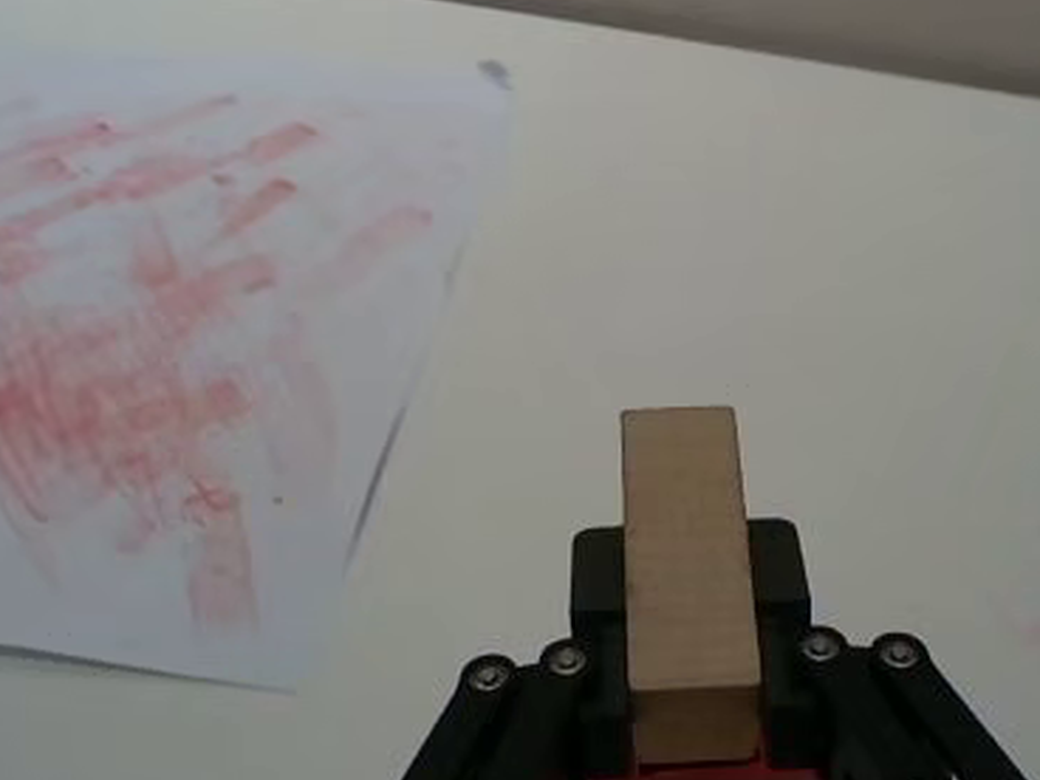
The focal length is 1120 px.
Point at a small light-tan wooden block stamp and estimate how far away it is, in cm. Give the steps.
Pixel: (693, 637)
Edge pixels: (684, 411), (697, 761)
Apparent span = √((697 - 684)² + (761 - 411)²) = 350 px
Physical span ≈ 4.8 cm
Depth = focal length × physical span / apparent span = 1120 × 4.8 / 350 = 15.4 cm
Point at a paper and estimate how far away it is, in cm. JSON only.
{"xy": [97, 315], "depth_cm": 28.6}
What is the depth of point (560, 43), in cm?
35.3
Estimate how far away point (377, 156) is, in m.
0.32
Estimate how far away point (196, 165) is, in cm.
31.9
